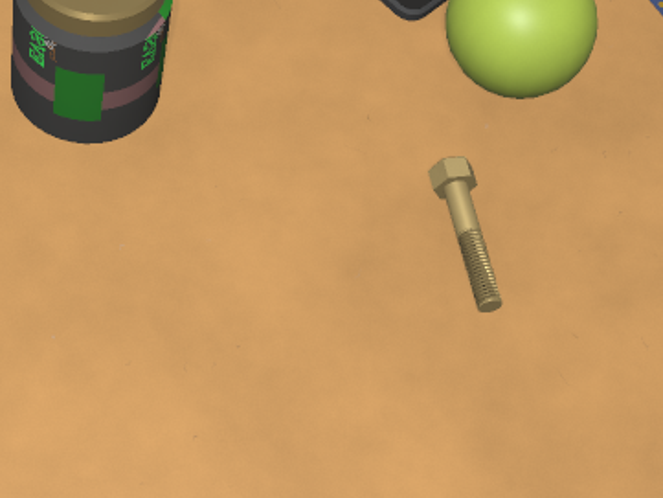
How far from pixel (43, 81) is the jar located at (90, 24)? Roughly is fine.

51 millimeters

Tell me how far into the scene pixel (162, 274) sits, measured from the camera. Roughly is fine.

913 millimeters

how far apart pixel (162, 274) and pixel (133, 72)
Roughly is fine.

90 millimeters

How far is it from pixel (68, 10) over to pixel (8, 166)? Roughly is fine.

99 millimeters

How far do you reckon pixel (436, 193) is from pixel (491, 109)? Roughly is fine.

63 millimeters

